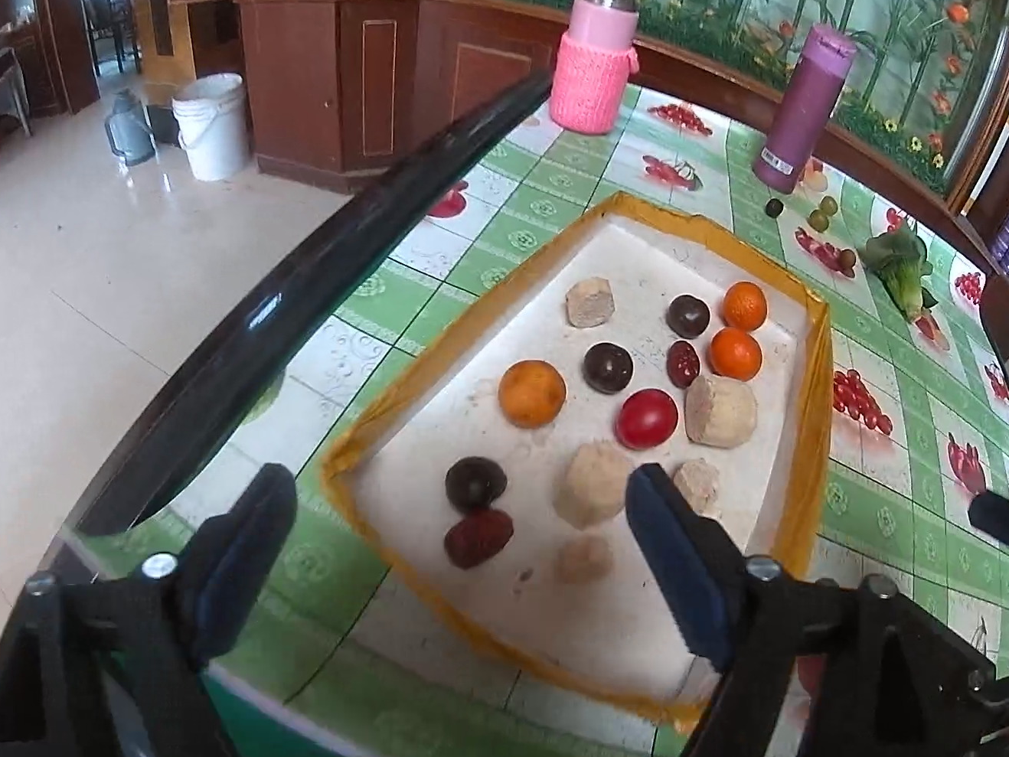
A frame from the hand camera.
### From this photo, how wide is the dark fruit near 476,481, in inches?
About 1.0 inches across.

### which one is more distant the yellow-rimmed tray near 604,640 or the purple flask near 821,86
Looks like the purple flask.

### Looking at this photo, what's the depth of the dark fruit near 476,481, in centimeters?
18.8 centimeters from the camera.

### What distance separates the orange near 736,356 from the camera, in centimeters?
Somewhere near 24.4 centimeters.

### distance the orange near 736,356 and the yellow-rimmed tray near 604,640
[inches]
Close to 6.9 inches.

